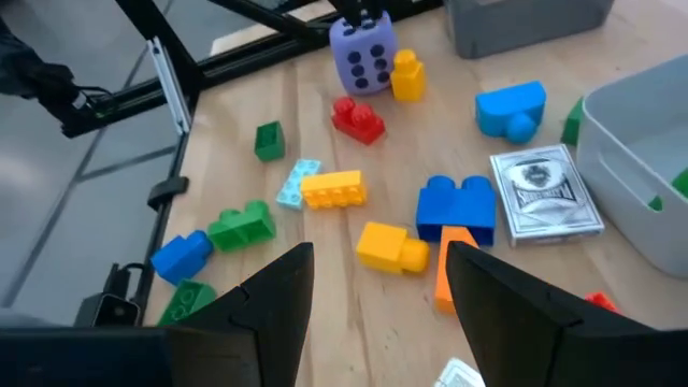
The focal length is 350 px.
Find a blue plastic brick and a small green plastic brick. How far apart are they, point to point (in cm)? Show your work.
Blue plastic brick: pixel (510, 108), depth ≈ 34.2 cm
Small green plastic brick: pixel (242, 229), depth ≈ 35.8 cm
Gap across the image ≈ 29.6 cm
Depth gap = 35.8 - 34.2 = 1.6 cm
Total distance = √(gap across the image² + depth gap²) = √(29.6² + 1.6²) = 29.6 cm
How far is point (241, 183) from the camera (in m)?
0.440
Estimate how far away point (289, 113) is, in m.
0.501
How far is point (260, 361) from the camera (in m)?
0.061
